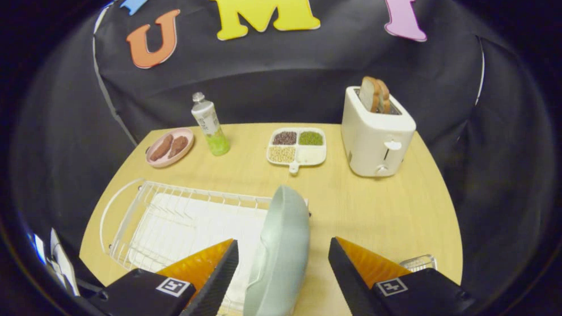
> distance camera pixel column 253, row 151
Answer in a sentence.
I'd estimate 54.3 centimeters.
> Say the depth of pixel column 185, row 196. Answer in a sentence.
That's 40.7 centimeters.
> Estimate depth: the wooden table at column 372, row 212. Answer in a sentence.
That's 34.5 centimeters.
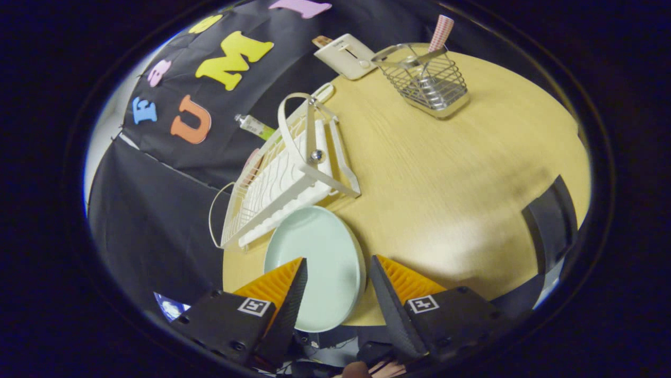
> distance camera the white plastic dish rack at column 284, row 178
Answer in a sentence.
I'd estimate 36.0 centimeters.
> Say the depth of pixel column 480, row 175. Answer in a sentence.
That's 11.0 centimeters.
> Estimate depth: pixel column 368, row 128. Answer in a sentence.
That's 26.3 centimeters.
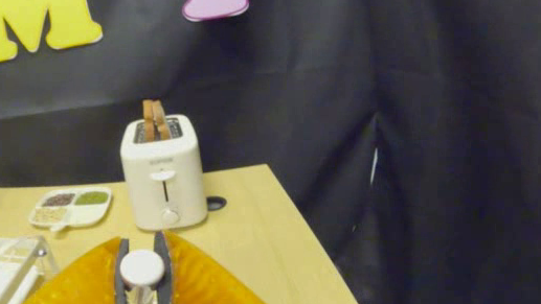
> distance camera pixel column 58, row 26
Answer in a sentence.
I'd estimate 61.4 centimeters.
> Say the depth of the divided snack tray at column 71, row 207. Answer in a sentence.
That's 57.5 centimeters.
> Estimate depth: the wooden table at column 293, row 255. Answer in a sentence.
That's 46.5 centimeters.
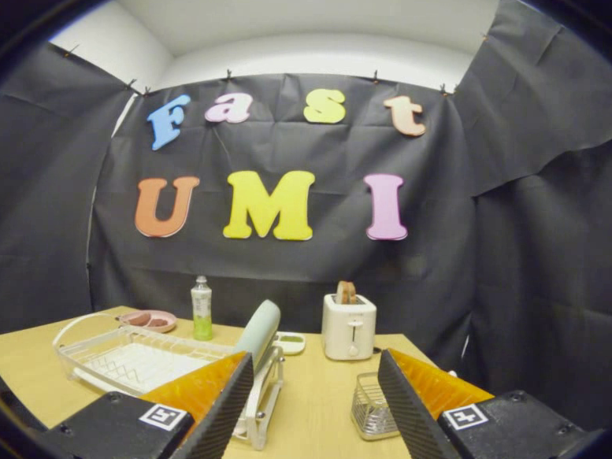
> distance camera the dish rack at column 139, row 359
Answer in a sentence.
I'd estimate 39.9 centimeters.
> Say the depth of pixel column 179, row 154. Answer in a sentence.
That's 98.7 centimeters.
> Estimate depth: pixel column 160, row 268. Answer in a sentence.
That's 91.1 centimeters.
